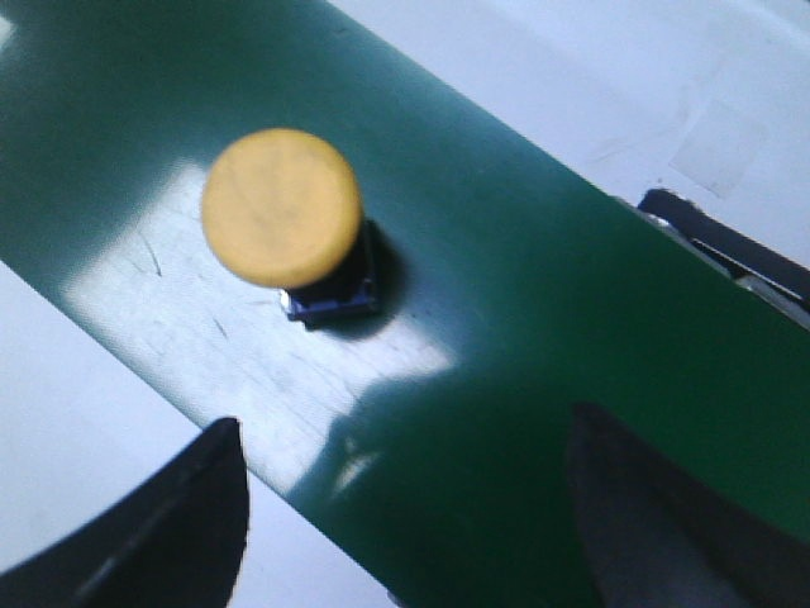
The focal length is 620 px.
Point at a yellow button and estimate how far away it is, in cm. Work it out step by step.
Pixel: (282, 208)
Edges: (259, 284), (304, 132)
Size in the image = sqrt((304 - 259)**2 + (284 - 132)**2) = 159 px
Physical size ~ 3.5 cm
Distance = focal length * physical size / size in the image = 620 * 3.5 / 159 = 13.6 cm
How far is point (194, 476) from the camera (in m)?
0.090
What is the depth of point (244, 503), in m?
0.111
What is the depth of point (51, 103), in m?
0.227
